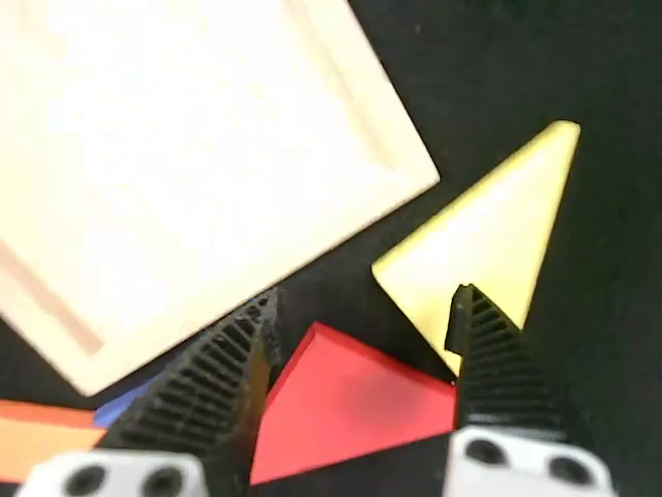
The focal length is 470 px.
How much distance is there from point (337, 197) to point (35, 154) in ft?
0.27

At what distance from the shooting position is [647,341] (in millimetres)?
171

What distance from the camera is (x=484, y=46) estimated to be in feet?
0.43

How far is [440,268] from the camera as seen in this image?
14.9cm

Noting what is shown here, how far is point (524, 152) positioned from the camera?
14.0cm

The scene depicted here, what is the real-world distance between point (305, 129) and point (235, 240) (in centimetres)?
3.8

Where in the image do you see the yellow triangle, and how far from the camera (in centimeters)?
(486,222), 14.6 centimeters

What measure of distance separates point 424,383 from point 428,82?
98 mm

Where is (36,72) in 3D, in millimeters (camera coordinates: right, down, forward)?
(-72, -42, 118)

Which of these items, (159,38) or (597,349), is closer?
(159,38)

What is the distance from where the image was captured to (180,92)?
0.12m

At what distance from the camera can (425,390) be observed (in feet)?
0.53

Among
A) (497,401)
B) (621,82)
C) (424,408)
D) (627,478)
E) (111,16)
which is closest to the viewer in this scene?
(497,401)

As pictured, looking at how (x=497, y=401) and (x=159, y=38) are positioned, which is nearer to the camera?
(x=497, y=401)

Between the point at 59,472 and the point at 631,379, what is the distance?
0.19 m

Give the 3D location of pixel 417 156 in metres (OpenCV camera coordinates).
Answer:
(0.027, -0.024, 0.136)

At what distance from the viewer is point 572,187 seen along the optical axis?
14.8 centimetres

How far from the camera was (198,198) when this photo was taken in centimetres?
13.3
